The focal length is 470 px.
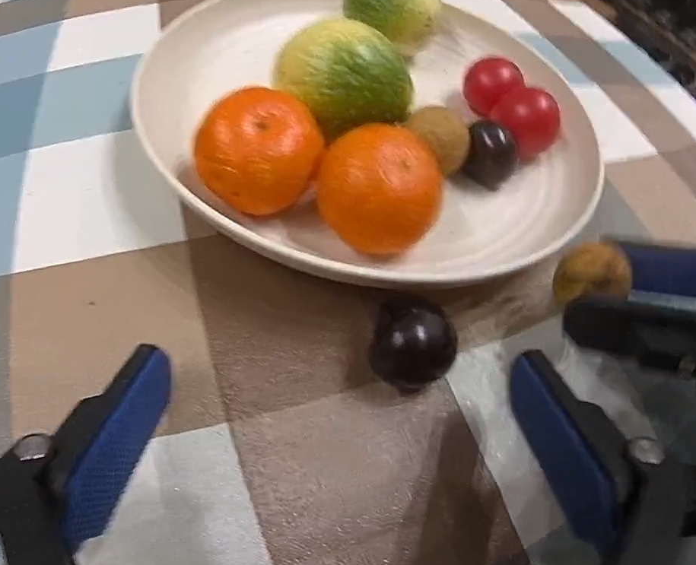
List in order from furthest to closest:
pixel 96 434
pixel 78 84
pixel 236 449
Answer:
pixel 78 84, pixel 236 449, pixel 96 434

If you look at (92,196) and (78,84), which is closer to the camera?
(92,196)

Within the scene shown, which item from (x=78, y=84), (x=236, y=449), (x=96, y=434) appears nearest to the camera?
(x=96, y=434)

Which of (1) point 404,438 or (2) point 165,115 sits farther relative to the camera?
(2) point 165,115

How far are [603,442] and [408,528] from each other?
6.2 centimetres

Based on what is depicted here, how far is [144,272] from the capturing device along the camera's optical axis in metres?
0.14

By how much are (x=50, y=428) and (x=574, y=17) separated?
0.45 meters

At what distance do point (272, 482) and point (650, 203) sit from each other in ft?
0.71

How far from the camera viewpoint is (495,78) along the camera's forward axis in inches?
7.48

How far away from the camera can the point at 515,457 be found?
0.13m

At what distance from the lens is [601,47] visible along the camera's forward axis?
0.30 m

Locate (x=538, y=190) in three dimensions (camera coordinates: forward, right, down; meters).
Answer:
(0.184, 0.081, -0.037)

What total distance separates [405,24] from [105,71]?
0.15 metres

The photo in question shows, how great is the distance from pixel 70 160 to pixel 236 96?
8.5 centimetres

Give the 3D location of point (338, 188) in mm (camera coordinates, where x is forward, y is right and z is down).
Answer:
(134, -3, -27)

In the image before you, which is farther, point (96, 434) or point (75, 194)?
point (75, 194)

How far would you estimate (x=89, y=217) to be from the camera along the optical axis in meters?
0.15

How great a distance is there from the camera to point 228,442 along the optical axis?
4.73 inches

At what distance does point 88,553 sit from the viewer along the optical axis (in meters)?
0.10

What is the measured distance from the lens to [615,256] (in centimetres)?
12.8

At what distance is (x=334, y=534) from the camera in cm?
11.1

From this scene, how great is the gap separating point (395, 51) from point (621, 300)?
11.4 centimetres

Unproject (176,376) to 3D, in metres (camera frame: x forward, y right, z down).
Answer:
(0.127, -0.049, 0.028)
